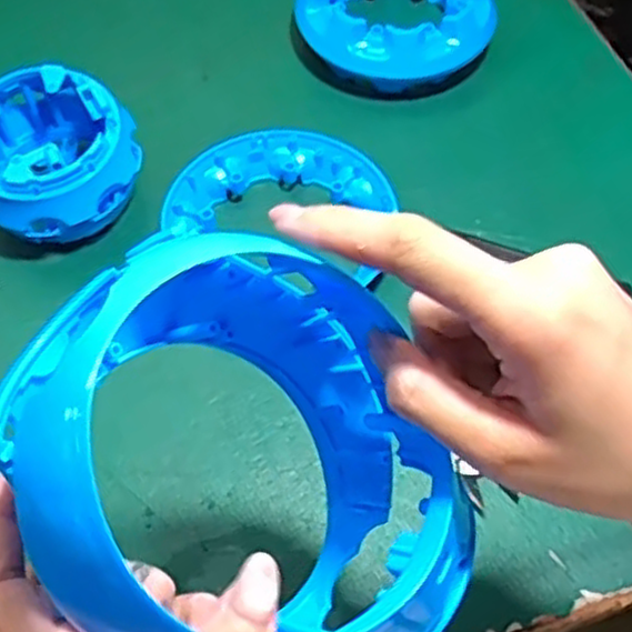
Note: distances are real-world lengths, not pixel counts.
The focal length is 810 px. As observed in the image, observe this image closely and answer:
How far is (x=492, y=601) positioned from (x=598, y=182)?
273mm

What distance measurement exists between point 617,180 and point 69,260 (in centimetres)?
34.4

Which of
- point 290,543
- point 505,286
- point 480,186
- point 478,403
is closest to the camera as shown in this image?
point 505,286

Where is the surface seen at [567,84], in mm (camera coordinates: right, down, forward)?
(170, -157, 567)

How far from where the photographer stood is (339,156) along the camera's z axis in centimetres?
51.9

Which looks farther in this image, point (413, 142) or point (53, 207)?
point (413, 142)

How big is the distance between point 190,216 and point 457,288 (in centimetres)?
30.7

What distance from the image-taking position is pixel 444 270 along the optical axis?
0.702 feet

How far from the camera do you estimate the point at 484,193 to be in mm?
537

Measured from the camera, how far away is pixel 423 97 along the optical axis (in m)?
0.584

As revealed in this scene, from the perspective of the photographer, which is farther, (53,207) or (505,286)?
(53,207)

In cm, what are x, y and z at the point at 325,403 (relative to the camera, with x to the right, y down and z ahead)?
(0.4, 3.5, 32.0)

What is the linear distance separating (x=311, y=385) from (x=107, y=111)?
9.81 inches

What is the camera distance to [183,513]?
41.0 centimetres

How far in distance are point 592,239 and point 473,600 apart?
24.6cm

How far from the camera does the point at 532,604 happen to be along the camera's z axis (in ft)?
1.269

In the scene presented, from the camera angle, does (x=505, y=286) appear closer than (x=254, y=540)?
Yes

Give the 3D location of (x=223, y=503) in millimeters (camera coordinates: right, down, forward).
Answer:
(-48, 97, 414)

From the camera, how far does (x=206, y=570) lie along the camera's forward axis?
0.391 metres

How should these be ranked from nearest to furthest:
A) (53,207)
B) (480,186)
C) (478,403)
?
(478,403) → (53,207) → (480,186)

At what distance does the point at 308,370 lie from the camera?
31.7 cm

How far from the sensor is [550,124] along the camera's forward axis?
54.5 centimetres

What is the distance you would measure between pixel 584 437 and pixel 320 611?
125mm
